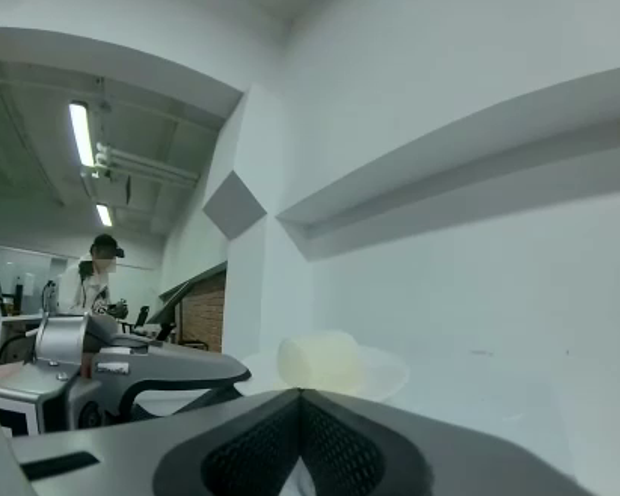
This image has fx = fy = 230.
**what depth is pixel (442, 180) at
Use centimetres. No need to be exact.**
Approximately 55 centimetres

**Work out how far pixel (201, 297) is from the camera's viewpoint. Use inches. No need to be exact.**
Approximately 90 inches

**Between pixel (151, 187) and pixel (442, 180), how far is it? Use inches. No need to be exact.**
Approximately 172 inches

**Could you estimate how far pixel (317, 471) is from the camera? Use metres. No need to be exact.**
Approximately 0.07 metres

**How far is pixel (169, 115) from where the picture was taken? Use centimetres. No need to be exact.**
Approximately 222 centimetres

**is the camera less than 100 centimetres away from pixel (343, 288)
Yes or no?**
Yes

